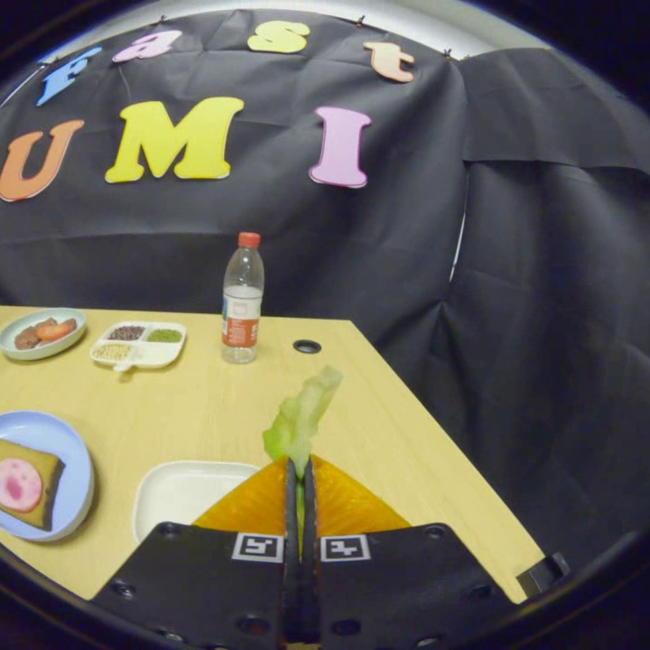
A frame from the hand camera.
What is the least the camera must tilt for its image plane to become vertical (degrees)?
22 degrees
